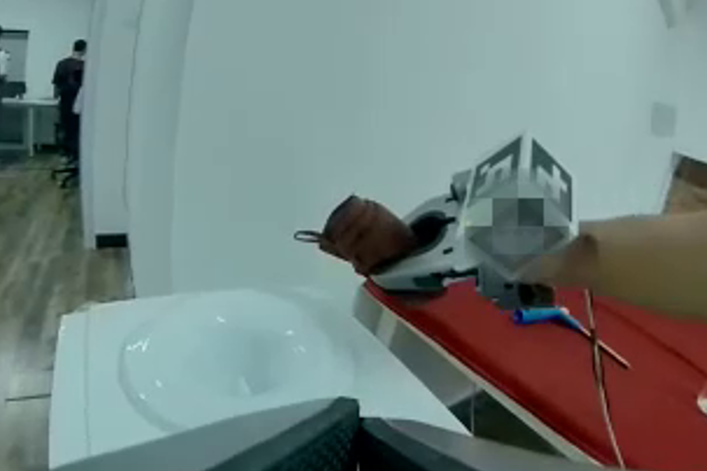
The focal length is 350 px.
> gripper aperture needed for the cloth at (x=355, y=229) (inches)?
3.0 inches
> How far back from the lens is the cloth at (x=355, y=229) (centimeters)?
33.1 centimeters
